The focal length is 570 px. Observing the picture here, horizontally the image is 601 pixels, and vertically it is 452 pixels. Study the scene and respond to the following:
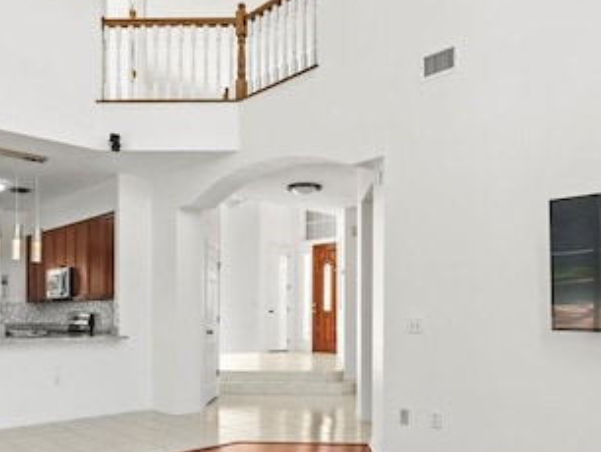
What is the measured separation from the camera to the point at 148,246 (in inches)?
281

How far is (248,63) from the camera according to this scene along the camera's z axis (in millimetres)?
6175

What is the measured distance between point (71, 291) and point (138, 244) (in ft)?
4.88

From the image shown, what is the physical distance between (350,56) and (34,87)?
2.94 meters

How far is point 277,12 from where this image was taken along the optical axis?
593 cm

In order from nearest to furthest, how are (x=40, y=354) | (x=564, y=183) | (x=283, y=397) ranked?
(x=564, y=183) < (x=40, y=354) < (x=283, y=397)

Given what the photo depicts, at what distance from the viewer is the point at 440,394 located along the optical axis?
4042mm

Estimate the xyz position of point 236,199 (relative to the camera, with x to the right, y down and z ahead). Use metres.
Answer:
(-1.05, -0.38, 9.50)

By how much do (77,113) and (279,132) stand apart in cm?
202

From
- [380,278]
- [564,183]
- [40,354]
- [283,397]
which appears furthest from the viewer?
[283,397]

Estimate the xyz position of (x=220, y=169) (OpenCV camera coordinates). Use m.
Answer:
(-0.85, -0.55, 6.25)

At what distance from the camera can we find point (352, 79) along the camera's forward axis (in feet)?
16.2

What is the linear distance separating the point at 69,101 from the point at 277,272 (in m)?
7.38

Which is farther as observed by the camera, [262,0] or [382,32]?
[262,0]

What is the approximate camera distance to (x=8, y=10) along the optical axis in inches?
216

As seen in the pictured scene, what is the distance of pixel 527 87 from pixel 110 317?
5.55 metres

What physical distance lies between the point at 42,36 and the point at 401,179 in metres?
3.68

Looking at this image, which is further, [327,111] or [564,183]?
[327,111]

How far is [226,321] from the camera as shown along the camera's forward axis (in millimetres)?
11817

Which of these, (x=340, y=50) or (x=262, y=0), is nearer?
(x=340, y=50)

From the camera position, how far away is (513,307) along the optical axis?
374 centimetres

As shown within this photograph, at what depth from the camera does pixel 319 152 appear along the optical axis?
5.18 metres

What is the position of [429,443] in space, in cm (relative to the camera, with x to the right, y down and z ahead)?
(96, 162, 407)
